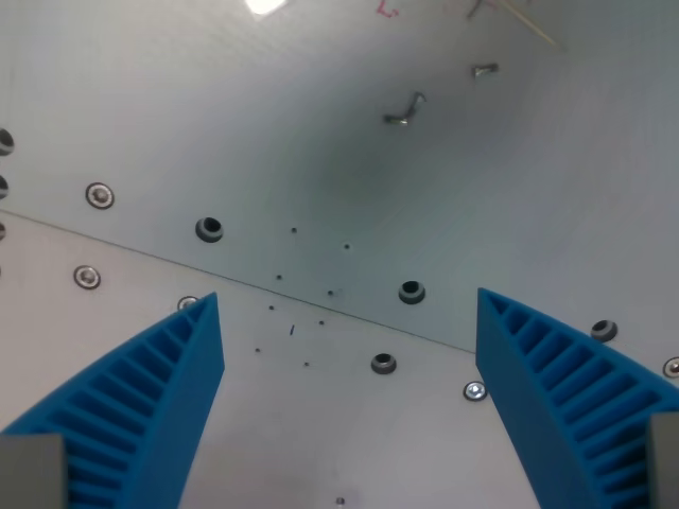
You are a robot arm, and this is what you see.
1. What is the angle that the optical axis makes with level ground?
66 deg.
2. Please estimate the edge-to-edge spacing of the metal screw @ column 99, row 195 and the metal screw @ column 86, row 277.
1.7 in.
